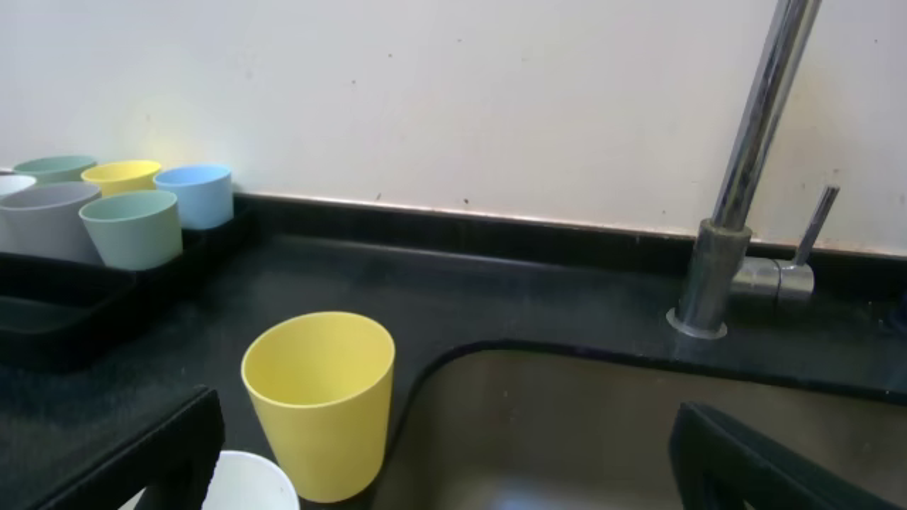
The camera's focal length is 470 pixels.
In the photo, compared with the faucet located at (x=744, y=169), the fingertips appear lower.
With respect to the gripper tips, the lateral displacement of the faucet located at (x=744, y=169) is 20.5 cm to the right.
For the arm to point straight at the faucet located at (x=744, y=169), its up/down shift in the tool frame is 2.6 cm down.
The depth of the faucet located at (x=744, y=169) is 33.0 cm.
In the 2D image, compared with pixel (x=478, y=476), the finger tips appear higher.
